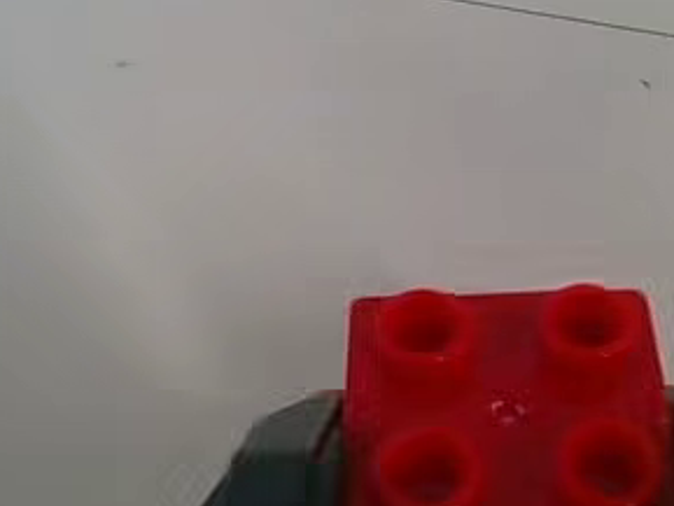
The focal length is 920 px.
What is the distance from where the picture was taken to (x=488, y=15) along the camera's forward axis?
189mm

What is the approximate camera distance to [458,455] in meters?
0.078

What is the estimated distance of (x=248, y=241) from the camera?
0.495 feet

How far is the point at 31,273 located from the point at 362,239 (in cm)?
5.2

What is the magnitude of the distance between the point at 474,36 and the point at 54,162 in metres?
0.082

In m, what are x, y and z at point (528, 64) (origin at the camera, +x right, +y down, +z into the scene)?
(0.037, -0.036, 0.178)

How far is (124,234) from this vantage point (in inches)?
6.08

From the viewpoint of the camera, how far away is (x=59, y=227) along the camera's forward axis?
157mm

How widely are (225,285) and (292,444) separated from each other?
0.231 feet

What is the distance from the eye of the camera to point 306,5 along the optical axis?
7.72 inches

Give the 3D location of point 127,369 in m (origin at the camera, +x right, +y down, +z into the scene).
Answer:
(-0.029, 0.017, 0.133)

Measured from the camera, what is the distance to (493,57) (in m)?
0.180

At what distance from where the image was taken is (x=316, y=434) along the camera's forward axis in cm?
7.9

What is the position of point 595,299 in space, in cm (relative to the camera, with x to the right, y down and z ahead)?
(2.5, 0.4, 8.7)

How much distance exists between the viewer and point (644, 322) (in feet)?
0.285

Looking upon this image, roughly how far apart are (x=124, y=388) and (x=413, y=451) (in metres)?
0.063

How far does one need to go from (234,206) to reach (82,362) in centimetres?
3.7
